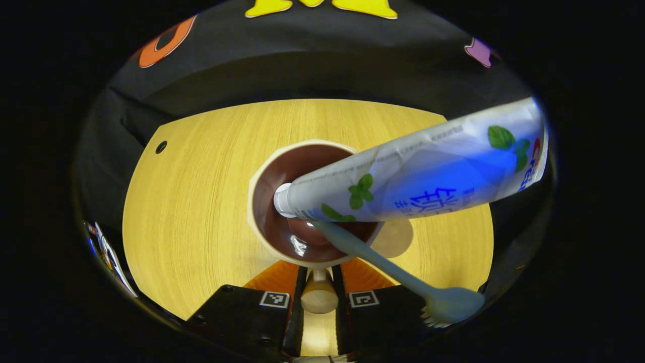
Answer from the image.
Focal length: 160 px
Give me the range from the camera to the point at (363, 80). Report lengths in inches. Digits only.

15.4

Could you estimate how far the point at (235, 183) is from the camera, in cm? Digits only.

33.6

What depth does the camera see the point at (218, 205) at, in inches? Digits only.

12.4

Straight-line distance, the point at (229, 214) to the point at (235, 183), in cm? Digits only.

8.3

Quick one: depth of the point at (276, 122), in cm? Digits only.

40.3

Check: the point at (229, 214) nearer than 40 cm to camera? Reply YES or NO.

YES

